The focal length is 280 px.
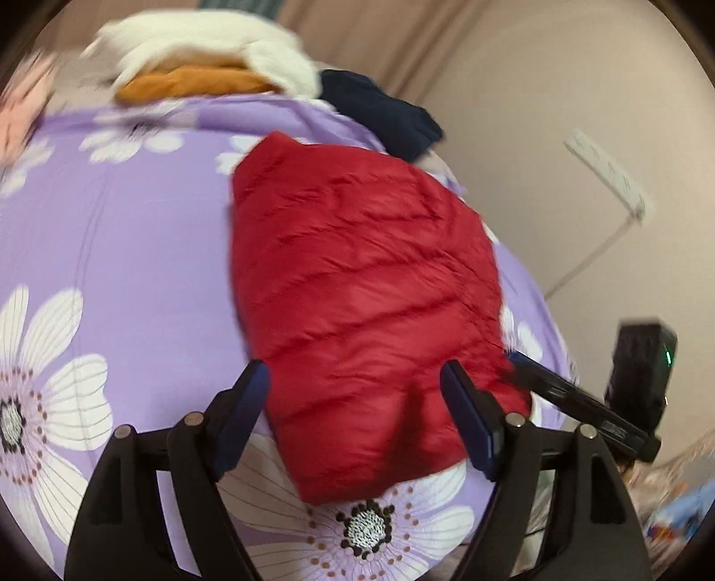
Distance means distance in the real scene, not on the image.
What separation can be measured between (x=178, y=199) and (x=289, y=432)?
0.32 meters

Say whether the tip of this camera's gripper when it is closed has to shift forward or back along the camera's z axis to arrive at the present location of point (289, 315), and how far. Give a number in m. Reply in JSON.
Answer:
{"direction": "forward", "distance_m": 0.035}

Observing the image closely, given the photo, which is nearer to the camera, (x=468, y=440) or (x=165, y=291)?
(x=468, y=440)

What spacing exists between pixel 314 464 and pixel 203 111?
55.7cm

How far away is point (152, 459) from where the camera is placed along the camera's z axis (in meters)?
0.06

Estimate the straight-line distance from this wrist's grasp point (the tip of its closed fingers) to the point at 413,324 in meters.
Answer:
0.04

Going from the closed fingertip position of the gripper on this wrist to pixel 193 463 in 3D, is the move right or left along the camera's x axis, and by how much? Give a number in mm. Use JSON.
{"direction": "left", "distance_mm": 43}

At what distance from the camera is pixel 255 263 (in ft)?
0.67

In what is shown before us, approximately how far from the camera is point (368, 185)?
7.43 inches

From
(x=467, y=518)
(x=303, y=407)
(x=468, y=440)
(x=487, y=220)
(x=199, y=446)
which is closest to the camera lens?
(x=199, y=446)

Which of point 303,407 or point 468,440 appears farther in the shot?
point 303,407

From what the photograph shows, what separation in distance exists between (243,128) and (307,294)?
0.46 metres

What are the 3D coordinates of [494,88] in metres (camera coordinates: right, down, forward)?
(0.677, -1.014, 0.948)

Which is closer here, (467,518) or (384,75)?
(467,518)

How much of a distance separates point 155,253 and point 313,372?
0.756 feet

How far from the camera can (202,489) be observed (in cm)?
4.6

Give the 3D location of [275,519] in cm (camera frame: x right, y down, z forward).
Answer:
(-6.2, 17.0, 14.9)

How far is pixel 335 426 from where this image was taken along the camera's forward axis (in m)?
0.13

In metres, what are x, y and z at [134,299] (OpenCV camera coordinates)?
(-0.213, 0.005, 0.200)

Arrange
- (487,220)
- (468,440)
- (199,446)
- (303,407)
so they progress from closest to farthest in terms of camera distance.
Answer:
1. (199,446)
2. (468,440)
3. (303,407)
4. (487,220)

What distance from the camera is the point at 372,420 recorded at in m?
0.13

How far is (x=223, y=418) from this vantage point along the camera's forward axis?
0.07 meters

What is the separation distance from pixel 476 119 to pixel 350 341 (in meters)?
1.42

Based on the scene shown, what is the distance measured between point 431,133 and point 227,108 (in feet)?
1.55

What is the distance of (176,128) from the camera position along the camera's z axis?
359 mm

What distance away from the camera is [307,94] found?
1.605 feet

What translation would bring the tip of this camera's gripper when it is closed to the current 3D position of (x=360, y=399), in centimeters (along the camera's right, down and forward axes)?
(0.2, 2.1, 0.7)
